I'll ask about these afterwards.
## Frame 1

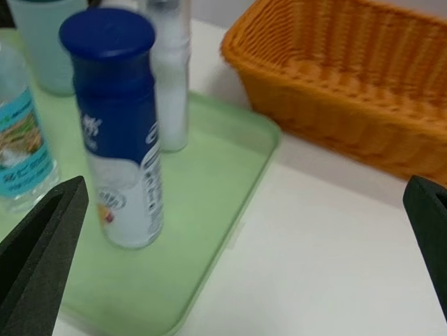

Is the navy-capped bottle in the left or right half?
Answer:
left
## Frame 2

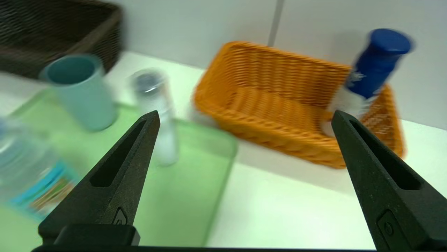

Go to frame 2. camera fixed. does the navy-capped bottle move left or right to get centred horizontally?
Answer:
left
